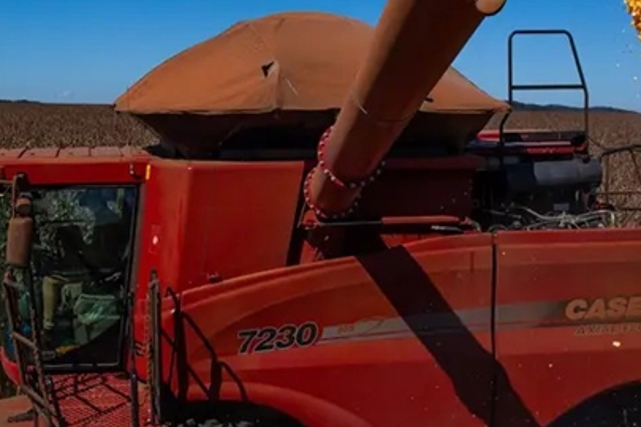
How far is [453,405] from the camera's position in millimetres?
4120

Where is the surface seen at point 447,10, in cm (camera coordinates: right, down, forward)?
(36, -57, 264)

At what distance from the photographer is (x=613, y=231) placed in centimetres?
409

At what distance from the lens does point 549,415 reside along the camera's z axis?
4195mm

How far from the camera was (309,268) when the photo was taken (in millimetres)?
4007

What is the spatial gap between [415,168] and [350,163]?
78 centimetres

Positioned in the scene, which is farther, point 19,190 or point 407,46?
point 19,190

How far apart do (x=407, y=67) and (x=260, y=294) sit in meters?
1.42

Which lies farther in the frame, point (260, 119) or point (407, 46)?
point (260, 119)

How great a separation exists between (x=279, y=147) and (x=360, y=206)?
0.46 m

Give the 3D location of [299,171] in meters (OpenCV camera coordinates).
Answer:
(-0.09, -0.18, 4.16)

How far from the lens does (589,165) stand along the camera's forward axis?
16.8 ft

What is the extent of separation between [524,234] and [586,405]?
36.2 inches

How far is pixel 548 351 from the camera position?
4.13m

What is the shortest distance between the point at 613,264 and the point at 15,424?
113 inches

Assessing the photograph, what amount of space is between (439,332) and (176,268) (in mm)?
1170

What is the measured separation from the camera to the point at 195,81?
438cm

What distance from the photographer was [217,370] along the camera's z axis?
13.1 ft

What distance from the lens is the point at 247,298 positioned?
3978mm

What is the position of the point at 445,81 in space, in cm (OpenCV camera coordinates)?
(63, -67, 472)
